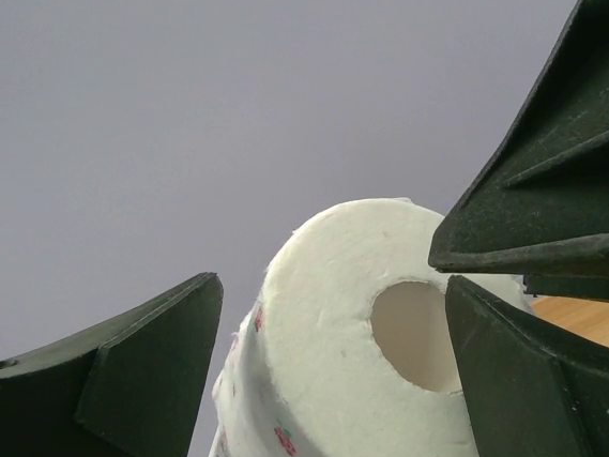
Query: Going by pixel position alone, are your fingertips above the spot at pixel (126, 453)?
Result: yes
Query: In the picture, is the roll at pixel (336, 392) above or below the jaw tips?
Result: below
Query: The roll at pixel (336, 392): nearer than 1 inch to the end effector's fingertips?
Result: no
